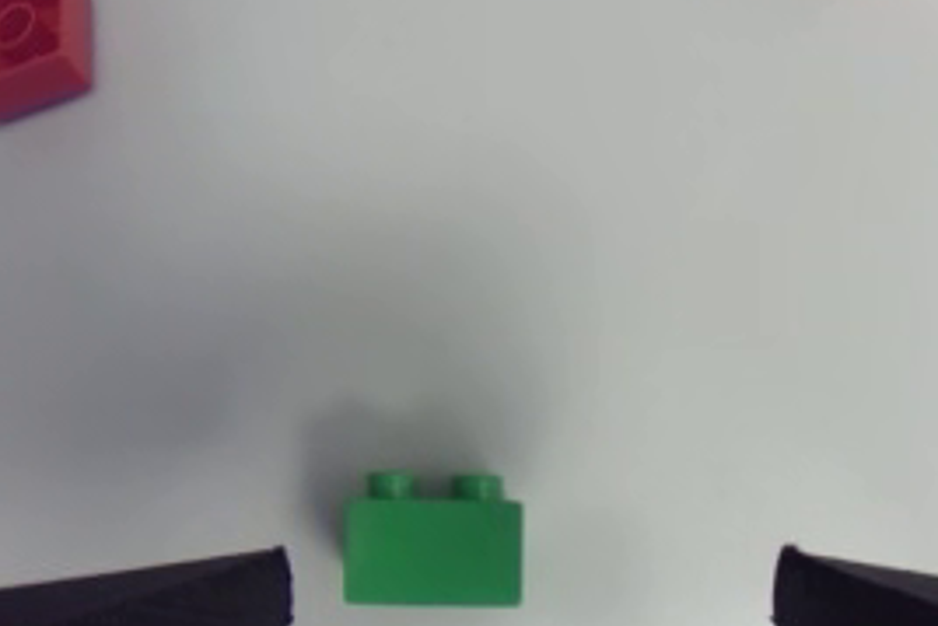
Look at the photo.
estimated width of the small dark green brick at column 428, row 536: 0.8 inches.
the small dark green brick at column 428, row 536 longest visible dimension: 1.3 inches.
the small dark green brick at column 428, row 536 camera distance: 5.3 inches.
